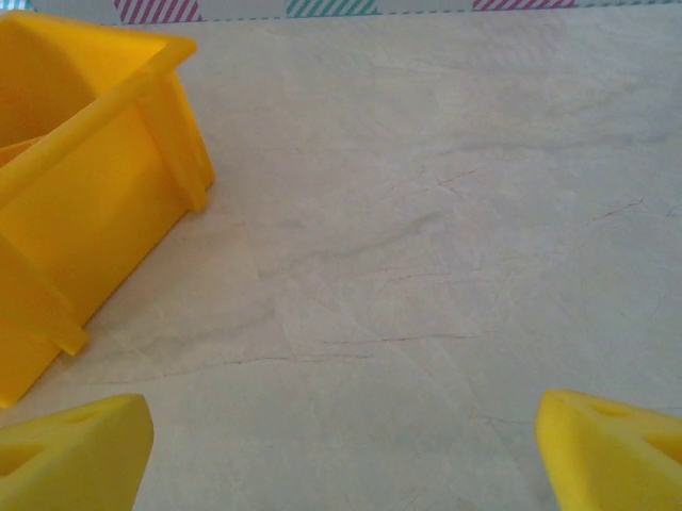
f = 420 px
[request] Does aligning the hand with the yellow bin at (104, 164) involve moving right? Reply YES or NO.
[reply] NO
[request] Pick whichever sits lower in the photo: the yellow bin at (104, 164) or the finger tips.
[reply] the finger tips
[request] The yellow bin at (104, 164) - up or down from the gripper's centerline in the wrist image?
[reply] up
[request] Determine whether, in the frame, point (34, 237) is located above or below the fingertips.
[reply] above
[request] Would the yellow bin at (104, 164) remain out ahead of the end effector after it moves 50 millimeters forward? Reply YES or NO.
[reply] YES
